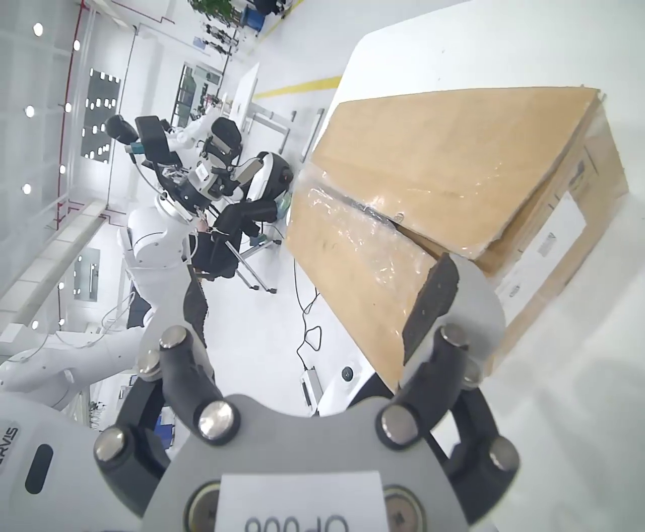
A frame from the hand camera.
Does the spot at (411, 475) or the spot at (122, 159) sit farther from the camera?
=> The spot at (122, 159).
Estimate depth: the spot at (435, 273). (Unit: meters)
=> 0.1 m.
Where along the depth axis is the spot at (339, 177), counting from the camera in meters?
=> 0.3 m.
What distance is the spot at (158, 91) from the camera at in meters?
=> 5.7 m.
